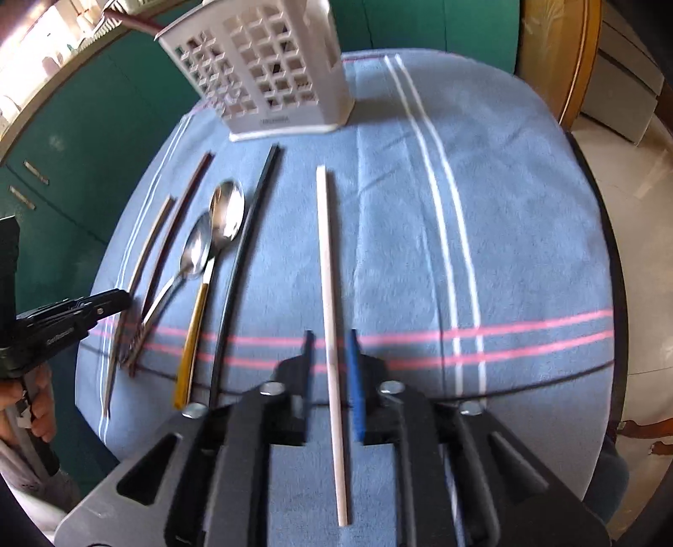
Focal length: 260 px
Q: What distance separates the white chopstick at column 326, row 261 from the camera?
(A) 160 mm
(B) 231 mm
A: (A) 160 mm
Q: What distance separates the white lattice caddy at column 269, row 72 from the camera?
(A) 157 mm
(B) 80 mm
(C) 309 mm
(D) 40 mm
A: (A) 157 mm
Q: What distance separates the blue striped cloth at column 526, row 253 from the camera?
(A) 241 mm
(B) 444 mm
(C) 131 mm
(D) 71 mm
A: (C) 131 mm
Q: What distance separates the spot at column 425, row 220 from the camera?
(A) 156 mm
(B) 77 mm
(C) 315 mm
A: (A) 156 mm
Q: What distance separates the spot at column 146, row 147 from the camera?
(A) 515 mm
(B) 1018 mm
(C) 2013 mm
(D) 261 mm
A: (A) 515 mm
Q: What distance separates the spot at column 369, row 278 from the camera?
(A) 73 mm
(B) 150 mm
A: (B) 150 mm
